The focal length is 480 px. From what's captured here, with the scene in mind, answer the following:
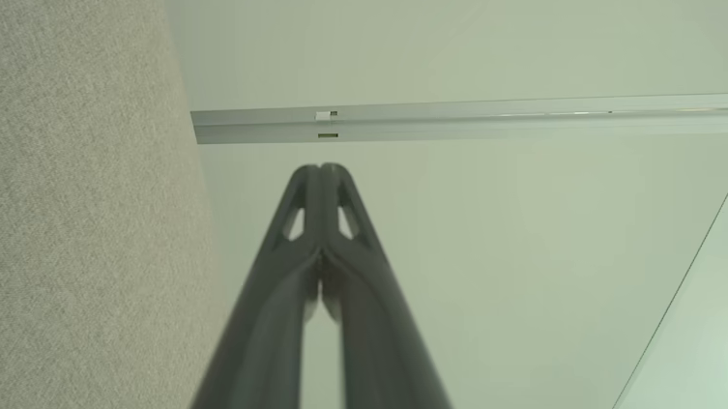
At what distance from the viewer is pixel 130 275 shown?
0.967 ft

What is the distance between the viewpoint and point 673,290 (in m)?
1.131

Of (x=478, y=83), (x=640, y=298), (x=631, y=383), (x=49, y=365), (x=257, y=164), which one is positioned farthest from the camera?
(x=631, y=383)

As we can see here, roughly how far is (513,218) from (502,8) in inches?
16.78

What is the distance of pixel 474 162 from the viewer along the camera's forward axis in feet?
2.880

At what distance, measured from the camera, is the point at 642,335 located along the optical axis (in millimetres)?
1223

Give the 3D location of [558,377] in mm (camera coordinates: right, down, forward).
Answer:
(494, 437, 1309)

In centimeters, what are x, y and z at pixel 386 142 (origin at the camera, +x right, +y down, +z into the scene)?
(4.1, -11.2, 83.8)

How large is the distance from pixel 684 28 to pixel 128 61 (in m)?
0.806

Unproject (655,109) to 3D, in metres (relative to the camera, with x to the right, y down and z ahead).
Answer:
(0.490, -0.163, 0.832)

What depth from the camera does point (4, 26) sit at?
175mm

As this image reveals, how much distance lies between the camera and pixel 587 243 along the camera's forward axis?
102.3 centimetres

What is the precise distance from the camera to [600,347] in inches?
48.95

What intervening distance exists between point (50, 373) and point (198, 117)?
613mm

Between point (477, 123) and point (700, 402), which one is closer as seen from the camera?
point (477, 123)

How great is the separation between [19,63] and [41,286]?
104mm

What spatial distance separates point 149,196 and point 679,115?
2.859ft

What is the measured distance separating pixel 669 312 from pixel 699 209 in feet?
1.023

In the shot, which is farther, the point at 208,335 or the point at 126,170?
the point at 208,335

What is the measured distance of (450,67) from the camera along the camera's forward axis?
748 millimetres

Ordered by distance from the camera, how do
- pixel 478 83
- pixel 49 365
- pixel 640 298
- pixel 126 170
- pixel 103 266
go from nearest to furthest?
pixel 49 365 < pixel 103 266 < pixel 126 170 < pixel 478 83 < pixel 640 298

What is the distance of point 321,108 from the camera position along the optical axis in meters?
0.774

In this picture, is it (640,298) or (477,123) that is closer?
(477,123)
